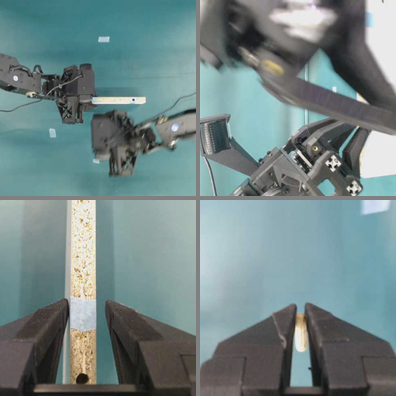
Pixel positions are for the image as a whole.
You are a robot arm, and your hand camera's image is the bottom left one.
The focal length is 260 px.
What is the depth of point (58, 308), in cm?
12.7
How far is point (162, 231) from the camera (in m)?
0.210
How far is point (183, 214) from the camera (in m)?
0.213
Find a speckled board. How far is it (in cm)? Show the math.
Position in the image: (83, 261)
Endpoints: (71, 291), (95, 291)
Size in pixels = 95 − 71 = 24 px
Physical size ≈ 1.4 cm
Distance from the camera = focal length × physical size ÷ size in pixels = 260 × 1.4 ÷ 24 = 15.2 cm
